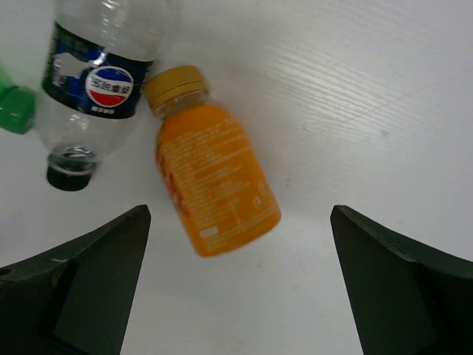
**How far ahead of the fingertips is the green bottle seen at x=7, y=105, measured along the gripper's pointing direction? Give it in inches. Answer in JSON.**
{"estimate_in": 3.6}

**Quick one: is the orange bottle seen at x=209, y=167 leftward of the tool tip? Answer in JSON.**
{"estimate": true}

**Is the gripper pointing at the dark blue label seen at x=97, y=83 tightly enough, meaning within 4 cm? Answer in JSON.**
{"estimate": false}

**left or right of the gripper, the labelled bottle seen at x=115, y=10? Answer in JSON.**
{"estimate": "left"}

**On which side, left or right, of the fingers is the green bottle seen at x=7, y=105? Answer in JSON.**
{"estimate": "left"}

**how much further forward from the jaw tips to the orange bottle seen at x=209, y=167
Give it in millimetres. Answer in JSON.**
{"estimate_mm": 41}

